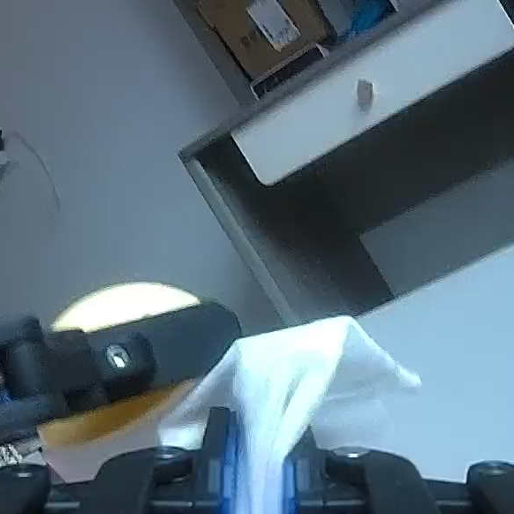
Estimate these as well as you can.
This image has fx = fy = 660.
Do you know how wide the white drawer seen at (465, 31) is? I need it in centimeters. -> Around 13.4 centimeters across.
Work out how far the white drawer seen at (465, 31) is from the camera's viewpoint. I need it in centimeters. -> The white drawer seen at (465, 31) sits about 108.9 centimeters away.
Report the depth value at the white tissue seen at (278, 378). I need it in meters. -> The white tissue seen at (278, 378) sits about 0.125 meters away.
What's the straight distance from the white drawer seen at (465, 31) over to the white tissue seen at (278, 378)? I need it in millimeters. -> It's about 1125 millimeters.
